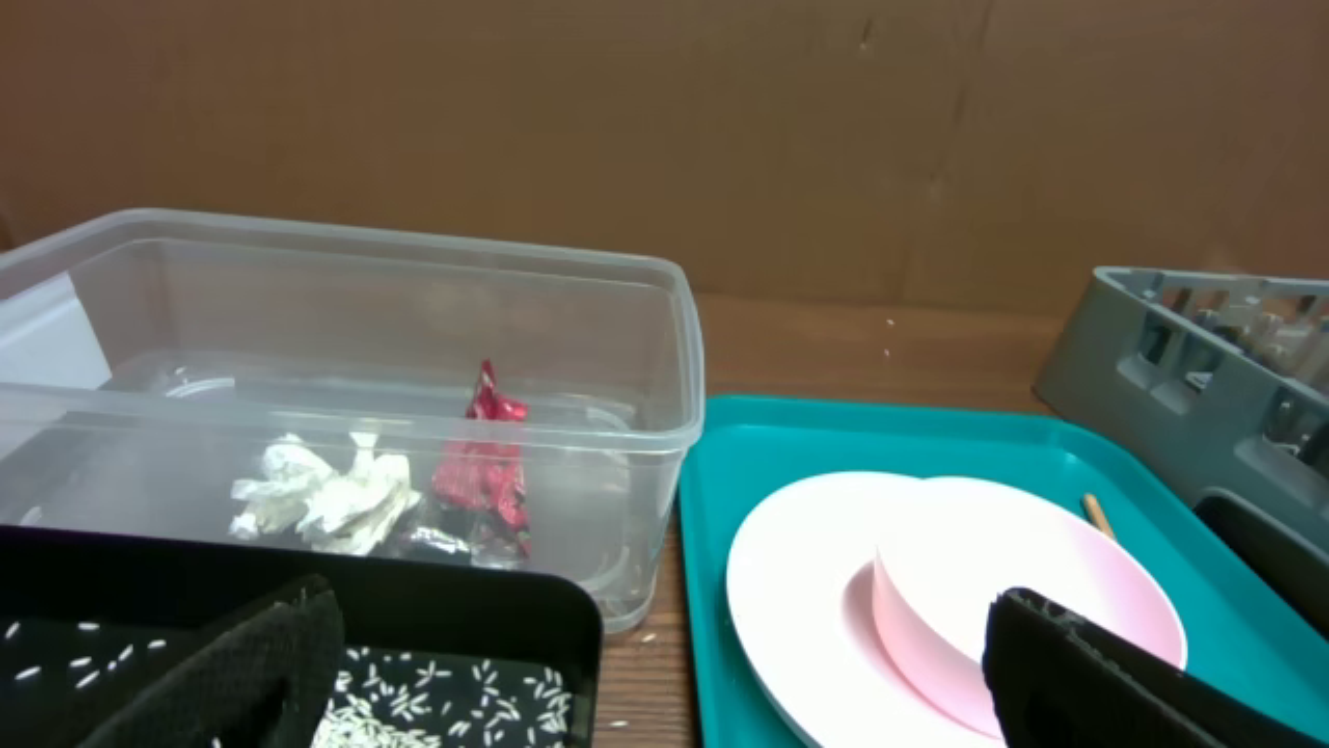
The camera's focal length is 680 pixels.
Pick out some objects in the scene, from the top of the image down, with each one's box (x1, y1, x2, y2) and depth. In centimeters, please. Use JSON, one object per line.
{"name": "clear plastic container", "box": [0, 210, 704, 632], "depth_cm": 38.4}
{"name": "gray plastic basket", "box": [1034, 268, 1329, 551], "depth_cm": 39.7}
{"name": "red candy wrapper", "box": [432, 359, 530, 563], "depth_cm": 25.0}
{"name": "teal tray", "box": [681, 397, 1329, 748], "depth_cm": 32.6}
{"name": "crumpled white tissue", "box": [228, 432, 422, 555], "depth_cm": 25.3}
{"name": "white plate", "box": [727, 472, 1003, 748], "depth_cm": 32.2}
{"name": "pink bowl", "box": [872, 478, 1188, 736], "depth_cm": 33.2}
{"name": "black patterned tray", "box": [0, 528, 600, 748], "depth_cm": 26.5}

